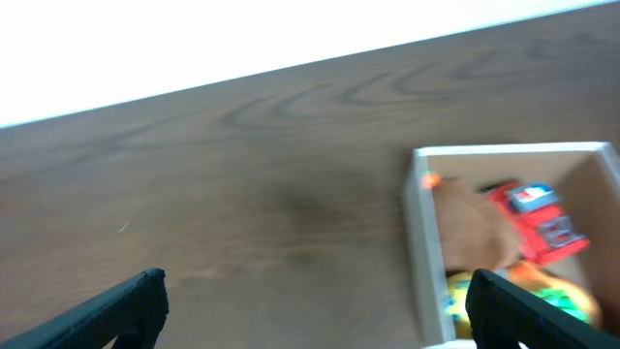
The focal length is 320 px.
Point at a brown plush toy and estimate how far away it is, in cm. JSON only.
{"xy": [479, 237], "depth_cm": 29.7}
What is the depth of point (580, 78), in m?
0.493
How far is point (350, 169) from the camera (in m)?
0.447
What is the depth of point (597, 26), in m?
0.549
